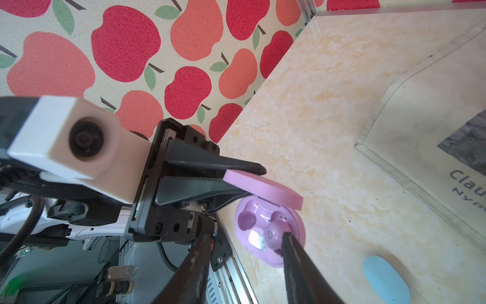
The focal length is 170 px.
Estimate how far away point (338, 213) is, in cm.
33.8
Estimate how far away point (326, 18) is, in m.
0.593
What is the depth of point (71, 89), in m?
0.457
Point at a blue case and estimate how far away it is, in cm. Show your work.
Pixel: (385, 279)
Edge pixels: (374, 290), (397, 272)
Size in pixels = √((397 - 374)² + (290 - 272)²) = 29 px
Actual size ≈ 4.0 cm
Distance = focal length · actual size / size in pixels = 170 · 4.0 / 29 = 23.4 cm
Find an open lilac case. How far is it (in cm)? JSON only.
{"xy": [243, 231], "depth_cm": 12.9}
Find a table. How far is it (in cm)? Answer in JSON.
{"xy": [315, 118], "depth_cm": 45.7}
